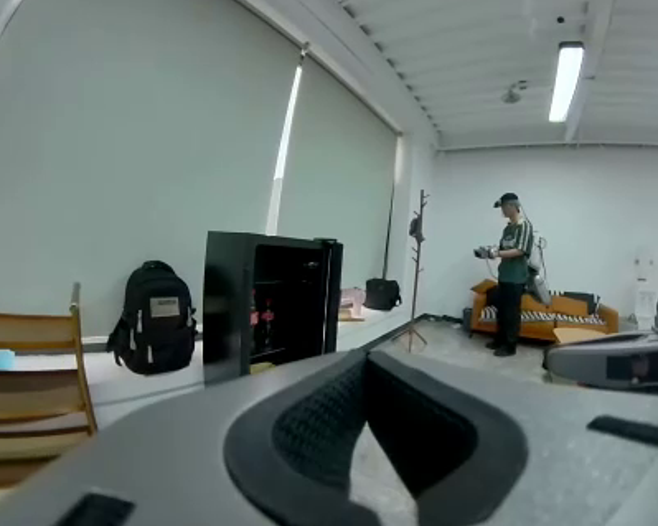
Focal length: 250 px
(1) The surface at <221, 40> or the surface at <317, 78>: which one is nearer the camera?
Solution: surface at <221, 40>
(2) Quick one: depth of the surface at <508, 340> (m)? Number only.
Solution: 2.2
(3) So how far is the surface at <317, 78> from the surface at <236, 366> (m)? Number only.
Solution: 2.1
(4) Judging from the image, how far is the surface at <380, 140> from the surface at <249, 89> (m)? Number only.
Solution: 1.7
(5) Which object, the surface at <485, 139> or the surface at <249, 89>, has more distance to the camera?
Solution: surface at <485, 139>
